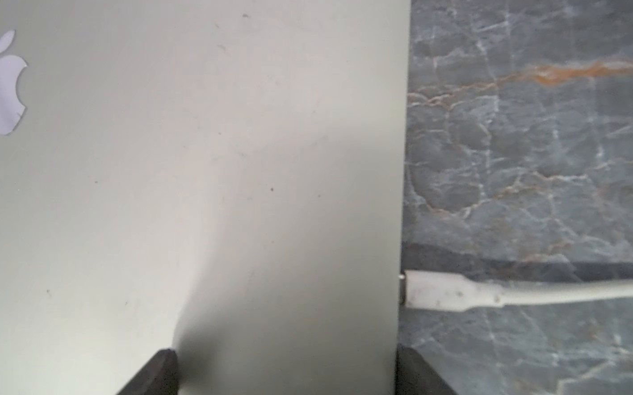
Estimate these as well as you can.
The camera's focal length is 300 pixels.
Compute the depth of the point at x=615, y=22 in camera coordinates. In meters, please.
0.113 m
Looking at this photo, what's the depth of the point at x=209, y=203 (meters)?
0.096 m
Please report the distance between the lens and the point at x=149, y=310. In meters, please.
0.095 m
Estimate the camera's range to the point at x=548, y=377. In meters, please.
0.108 m
What's the camera depth reading for the point at x=517, y=68 (meters)?
0.112 m
Can you tell how far the point at x=3, y=190 is from the camera (meters)?
0.100 m
What is the distance between the camera and the point at x=72, y=234 (meters)?
0.097 m
Let me check the distance from the point at x=209, y=203 to the point at x=149, y=310. In meters, please.
0.040 m
